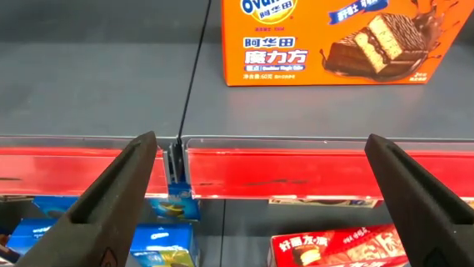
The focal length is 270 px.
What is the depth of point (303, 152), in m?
0.196
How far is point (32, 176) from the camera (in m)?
0.213
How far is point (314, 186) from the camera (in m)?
0.210
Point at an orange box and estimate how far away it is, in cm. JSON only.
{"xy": [299, 42], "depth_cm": 20.8}
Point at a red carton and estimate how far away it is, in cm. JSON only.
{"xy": [316, 258], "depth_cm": 42.4}
